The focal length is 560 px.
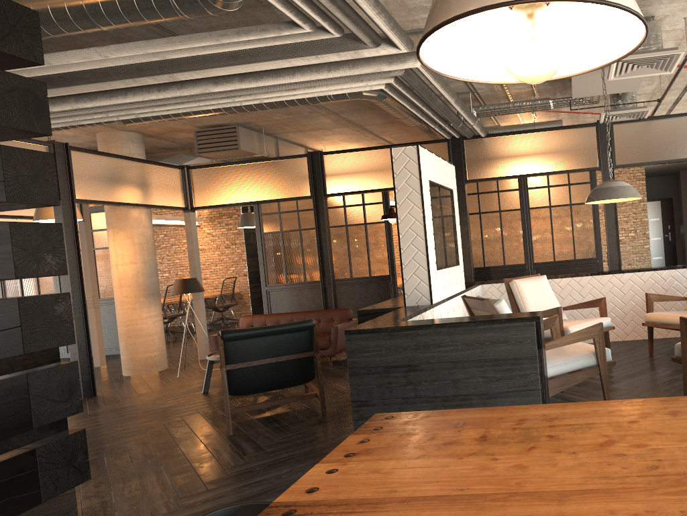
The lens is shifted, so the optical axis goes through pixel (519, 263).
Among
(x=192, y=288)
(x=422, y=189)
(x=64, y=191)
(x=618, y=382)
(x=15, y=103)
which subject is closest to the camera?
(x=15, y=103)

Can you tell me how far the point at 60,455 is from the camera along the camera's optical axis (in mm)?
2986

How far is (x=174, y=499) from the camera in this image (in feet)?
10.2

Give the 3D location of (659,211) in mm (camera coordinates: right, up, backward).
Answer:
(3582, 1345, -14366)

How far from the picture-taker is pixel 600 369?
13.1 ft

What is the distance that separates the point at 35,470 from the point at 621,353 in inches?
185

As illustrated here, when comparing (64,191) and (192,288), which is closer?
(64,191)

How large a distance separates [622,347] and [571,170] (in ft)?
8.07

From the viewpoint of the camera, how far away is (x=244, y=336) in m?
4.26

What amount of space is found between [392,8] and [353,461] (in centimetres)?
382

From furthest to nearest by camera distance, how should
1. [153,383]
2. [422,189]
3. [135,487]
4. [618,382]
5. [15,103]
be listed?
[153,383], [618,382], [422,189], [135,487], [15,103]

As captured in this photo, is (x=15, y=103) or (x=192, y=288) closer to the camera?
(x=15, y=103)

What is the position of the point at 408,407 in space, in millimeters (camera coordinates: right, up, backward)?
(-663, -857, -3328)

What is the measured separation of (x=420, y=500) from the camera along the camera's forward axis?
105 centimetres

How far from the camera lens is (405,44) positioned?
12.9 feet

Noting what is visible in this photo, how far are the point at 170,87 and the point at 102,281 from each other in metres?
6.45

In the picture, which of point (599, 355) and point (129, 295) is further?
point (129, 295)

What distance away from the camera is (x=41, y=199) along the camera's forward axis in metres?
2.99

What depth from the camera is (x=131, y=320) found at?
23.3 feet

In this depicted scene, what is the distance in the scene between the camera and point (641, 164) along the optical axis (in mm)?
7208

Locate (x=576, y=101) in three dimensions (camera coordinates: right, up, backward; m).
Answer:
(0.67, 1.94, -6.71)

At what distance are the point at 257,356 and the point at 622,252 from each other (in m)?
8.79

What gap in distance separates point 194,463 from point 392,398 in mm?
1491
